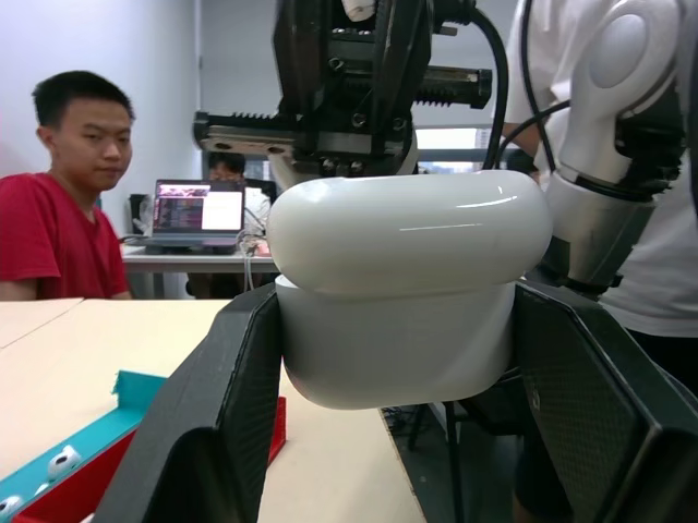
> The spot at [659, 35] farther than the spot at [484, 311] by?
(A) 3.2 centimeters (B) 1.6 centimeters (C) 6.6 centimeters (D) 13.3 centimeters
D
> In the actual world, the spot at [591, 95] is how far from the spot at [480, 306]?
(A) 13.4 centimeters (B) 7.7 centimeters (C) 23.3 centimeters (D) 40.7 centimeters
C
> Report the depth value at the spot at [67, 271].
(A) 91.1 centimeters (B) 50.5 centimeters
A
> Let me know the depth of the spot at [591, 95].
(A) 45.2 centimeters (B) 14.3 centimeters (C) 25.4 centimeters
C
